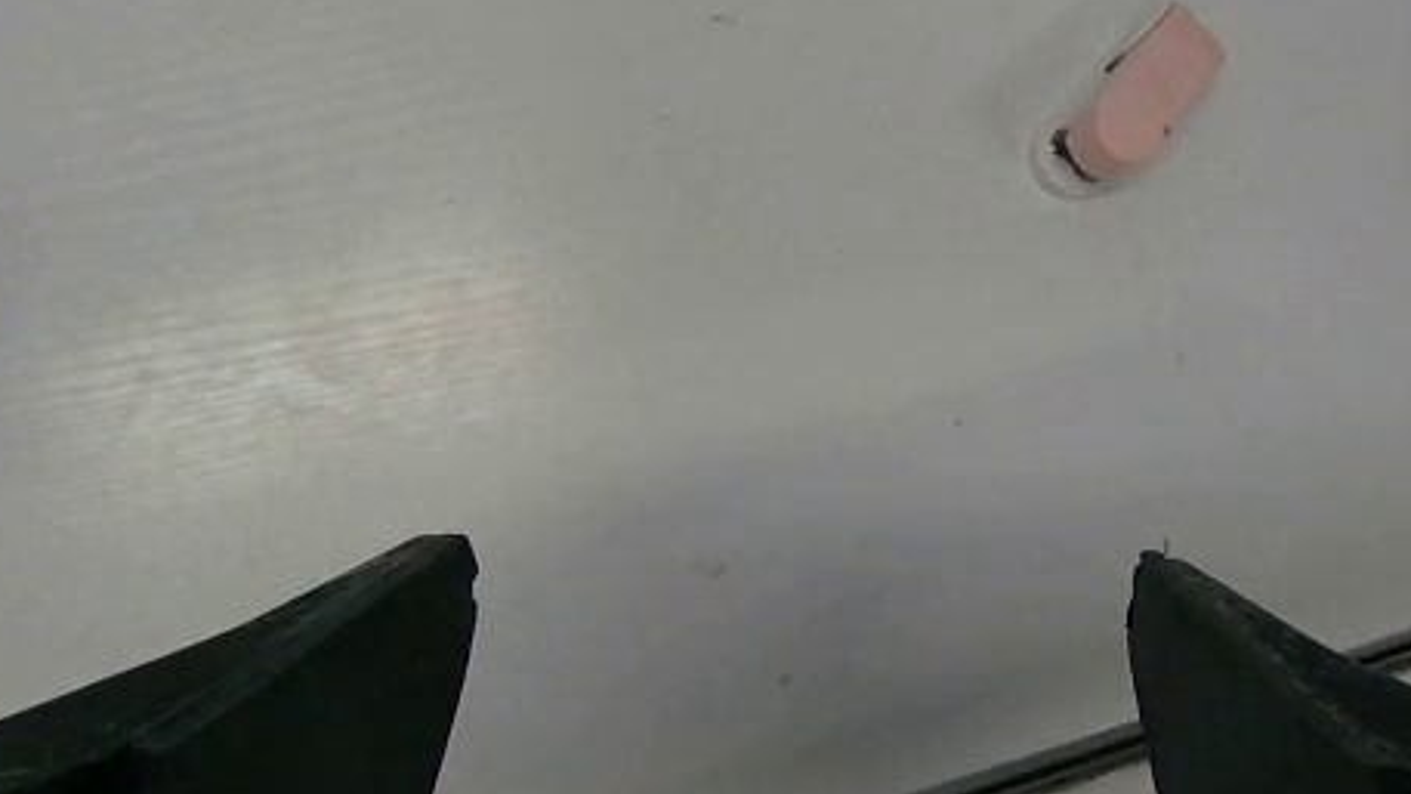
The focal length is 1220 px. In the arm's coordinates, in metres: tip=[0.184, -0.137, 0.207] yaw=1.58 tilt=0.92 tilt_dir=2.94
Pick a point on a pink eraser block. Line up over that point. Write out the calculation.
Pink eraser block: pixel (1156, 84)
Spot straight below the gripper: (634, 499)
Error right in the picture ≈ 0.145 m
Error up in the picture ≈ 0.121 m
Picture right, in the arm's axes = (cos(yaw), sin(yaw)) = (cos(1.58), sin(1.58)) = (-0.009, 1.000)
Picture up, in the arm's axes = (-sin(yaw), cos(yaw)) = (-1.000, -0.009)
Move = error right × picture right + error up × picture up = 0.145 × (-0.009, 1.000) + 0.121 × (-1.000, -0.009) = (-0.122, 0.144) m
Target = tip + move = (0.184, -0.137) + (-0.122, 0.144) = (0.062, 0.007) m
Distance to move = √((-0.122)² + 0.144²) = 0.189 m
Lined up to begin with (within 0.02 m)? 0.189 ≥ 0.02, so no
